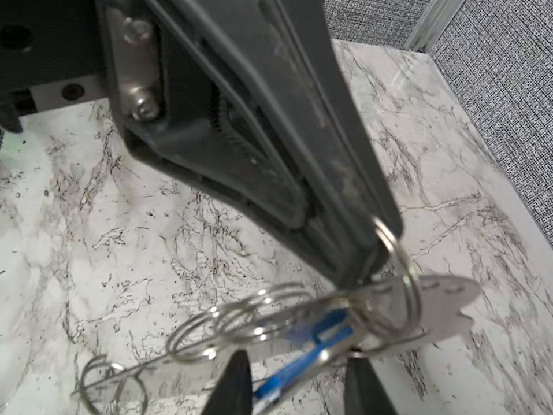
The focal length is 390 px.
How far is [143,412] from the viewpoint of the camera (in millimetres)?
328

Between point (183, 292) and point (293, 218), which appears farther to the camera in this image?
point (183, 292)

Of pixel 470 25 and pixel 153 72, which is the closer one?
pixel 153 72

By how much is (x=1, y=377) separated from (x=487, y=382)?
1.459ft

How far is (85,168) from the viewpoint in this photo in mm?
415

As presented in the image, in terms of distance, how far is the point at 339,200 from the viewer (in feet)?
0.20

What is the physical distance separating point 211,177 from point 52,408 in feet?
0.99

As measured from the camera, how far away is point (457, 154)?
0.62 meters

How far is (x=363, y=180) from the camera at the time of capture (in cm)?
6.4

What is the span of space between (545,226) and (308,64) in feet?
2.29

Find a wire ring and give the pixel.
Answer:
(410,291)

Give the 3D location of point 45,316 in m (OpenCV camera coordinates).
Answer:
(-0.185, 0.079, 0.342)

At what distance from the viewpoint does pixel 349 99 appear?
69 mm

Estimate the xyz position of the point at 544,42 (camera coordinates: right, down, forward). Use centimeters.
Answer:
(44.7, -25.6, 58.7)

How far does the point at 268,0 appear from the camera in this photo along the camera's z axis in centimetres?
7.1

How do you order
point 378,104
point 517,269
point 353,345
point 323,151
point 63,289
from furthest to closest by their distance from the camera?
1. point 378,104
2. point 517,269
3. point 63,289
4. point 353,345
5. point 323,151

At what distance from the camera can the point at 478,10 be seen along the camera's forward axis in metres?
0.69

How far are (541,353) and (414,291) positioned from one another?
20.48 inches
